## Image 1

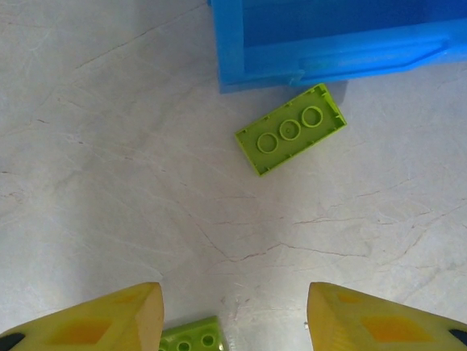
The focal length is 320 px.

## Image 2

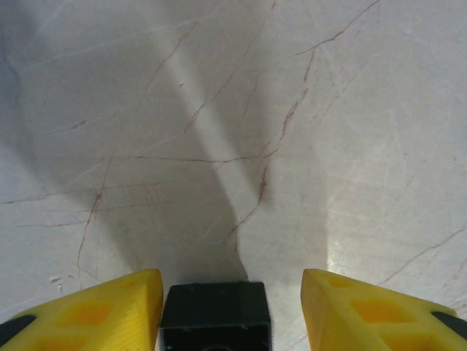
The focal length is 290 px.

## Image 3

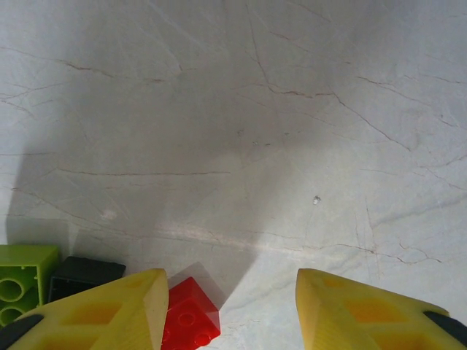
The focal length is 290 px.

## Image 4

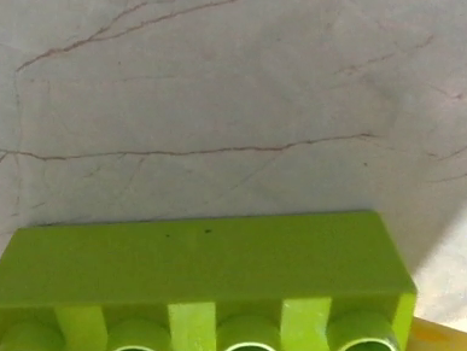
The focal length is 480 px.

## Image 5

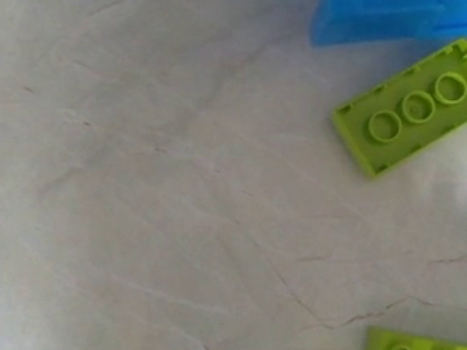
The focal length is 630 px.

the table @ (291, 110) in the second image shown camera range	9.0cm
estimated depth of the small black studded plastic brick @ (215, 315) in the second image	7.9cm
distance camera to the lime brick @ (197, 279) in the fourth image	7.3cm
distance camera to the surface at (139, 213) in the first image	20.7cm
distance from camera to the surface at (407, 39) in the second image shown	8.7cm
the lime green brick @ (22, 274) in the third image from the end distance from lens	14.1cm
